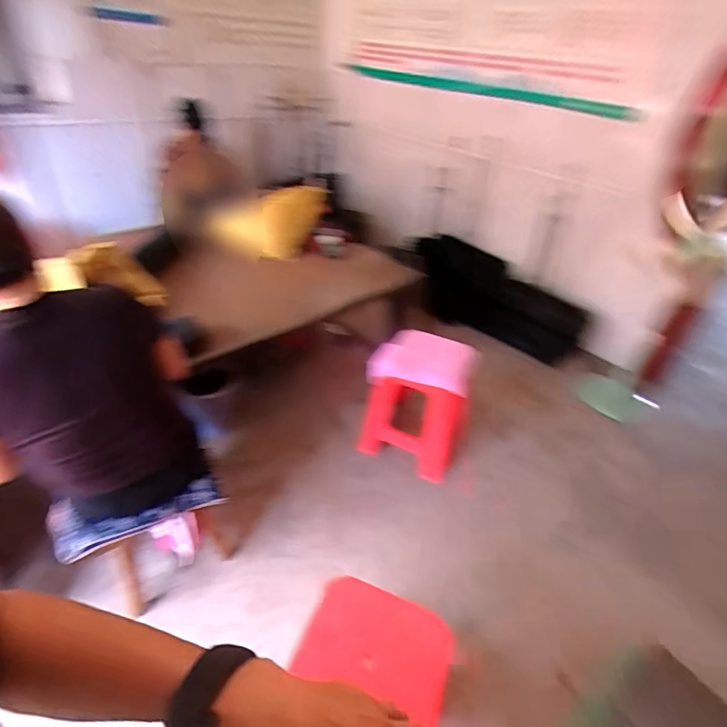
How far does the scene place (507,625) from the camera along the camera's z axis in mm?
1314

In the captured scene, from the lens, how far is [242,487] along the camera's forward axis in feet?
4.98

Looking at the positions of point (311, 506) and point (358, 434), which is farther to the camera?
point (358, 434)

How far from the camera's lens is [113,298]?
0.89 metres

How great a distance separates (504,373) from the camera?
2135mm

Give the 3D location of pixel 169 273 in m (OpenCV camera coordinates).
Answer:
(-0.799, -0.369, 1.777)

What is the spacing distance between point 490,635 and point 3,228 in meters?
1.56

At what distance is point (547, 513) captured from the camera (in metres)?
1.65

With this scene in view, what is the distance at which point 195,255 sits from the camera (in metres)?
1.74

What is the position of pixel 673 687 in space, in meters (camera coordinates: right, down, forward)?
(0.490, 0.512, 0.682)

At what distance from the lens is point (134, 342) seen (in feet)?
3.07

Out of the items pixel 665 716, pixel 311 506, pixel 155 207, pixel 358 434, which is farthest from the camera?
pixel 155 207

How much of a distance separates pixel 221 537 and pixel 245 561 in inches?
4.29

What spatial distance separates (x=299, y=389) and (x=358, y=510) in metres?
0.58

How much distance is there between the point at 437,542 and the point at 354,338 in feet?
3.73

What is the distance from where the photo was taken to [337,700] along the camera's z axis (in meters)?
0.28

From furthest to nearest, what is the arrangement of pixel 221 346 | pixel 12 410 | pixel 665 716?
pixel 221 346 → pixel 12 410 → pixel 665 716

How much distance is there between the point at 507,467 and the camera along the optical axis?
1.75m

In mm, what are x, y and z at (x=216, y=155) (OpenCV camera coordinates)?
(-724, -1020, 2118)

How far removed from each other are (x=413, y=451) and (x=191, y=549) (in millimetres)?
829

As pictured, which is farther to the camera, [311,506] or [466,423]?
[466,423]

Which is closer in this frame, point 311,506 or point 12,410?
point 12,410

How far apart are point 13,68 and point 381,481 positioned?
240.0cm
